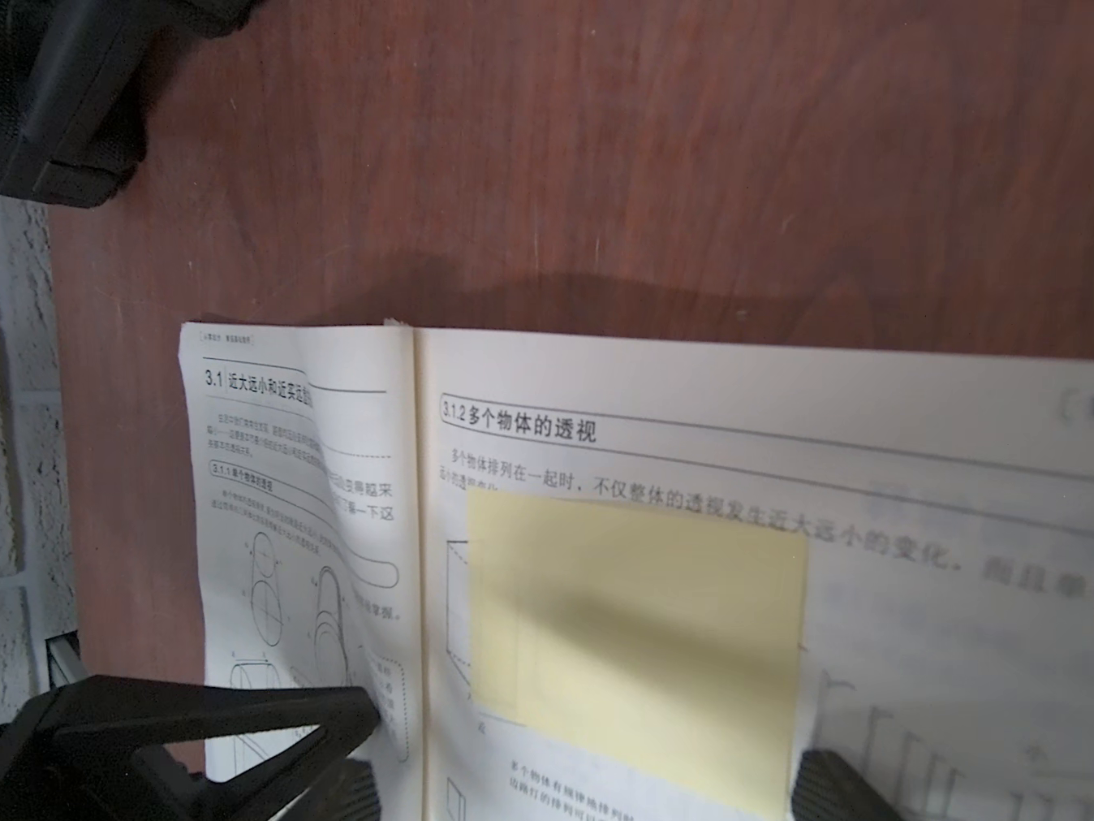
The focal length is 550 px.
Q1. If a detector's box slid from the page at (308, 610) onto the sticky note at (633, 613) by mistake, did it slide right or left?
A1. right

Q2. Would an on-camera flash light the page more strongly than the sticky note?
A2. no

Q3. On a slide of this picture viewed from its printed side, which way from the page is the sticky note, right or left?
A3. right

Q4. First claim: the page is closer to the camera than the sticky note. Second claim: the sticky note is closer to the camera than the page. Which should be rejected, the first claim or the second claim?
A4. the first claim

